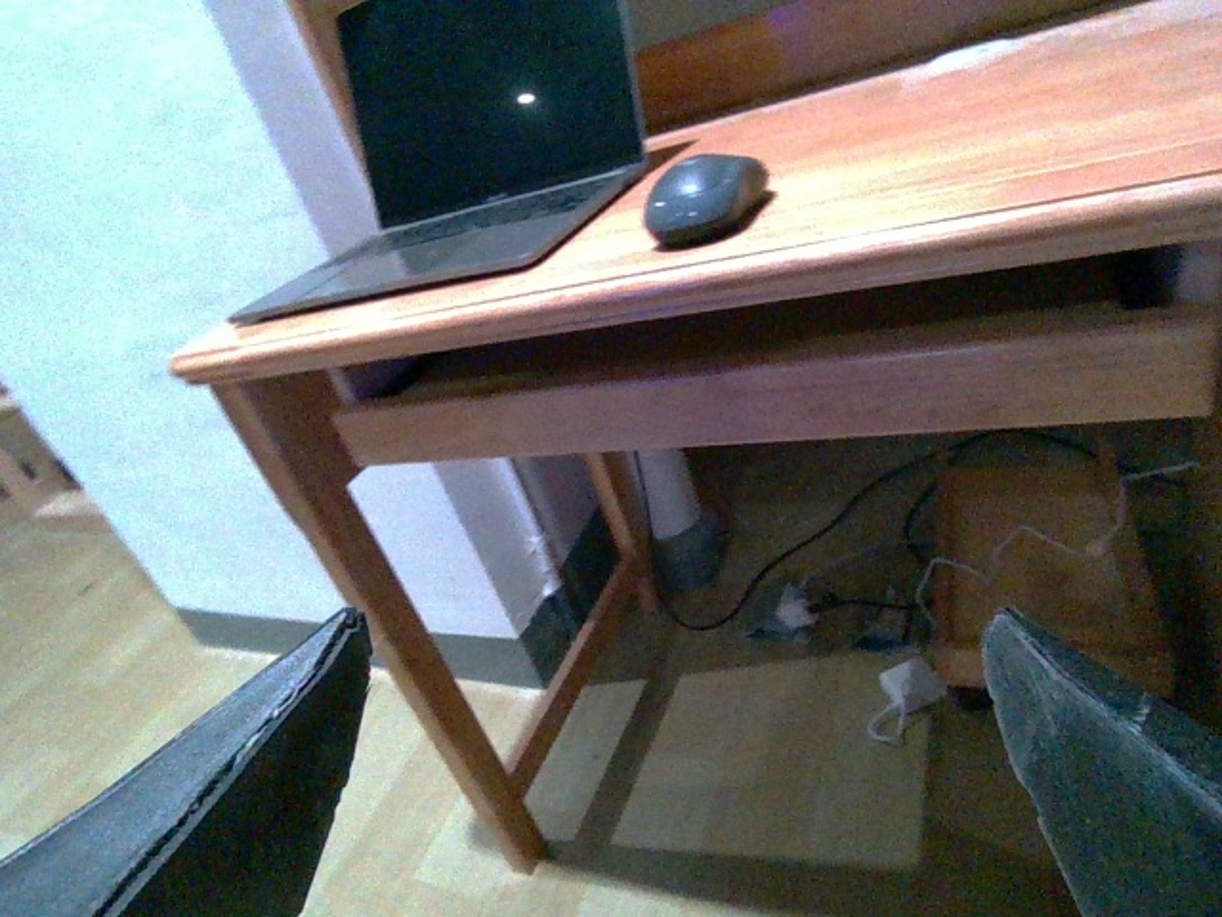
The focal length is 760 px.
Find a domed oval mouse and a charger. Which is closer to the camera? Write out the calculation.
Domed oval mouse: pixel (705, 197), depth ≈ 38.7 cm
Charger: pixel (902, 684), depth ≈ 100.6 cm
Comparison: 38.7 < 100.6
Closer to the camera: domed oval mouse
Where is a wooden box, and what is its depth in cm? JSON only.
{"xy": [1041, 554], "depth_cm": 99.3}
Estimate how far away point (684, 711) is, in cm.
111.1
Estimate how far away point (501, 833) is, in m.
0.933
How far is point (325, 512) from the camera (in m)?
0.626
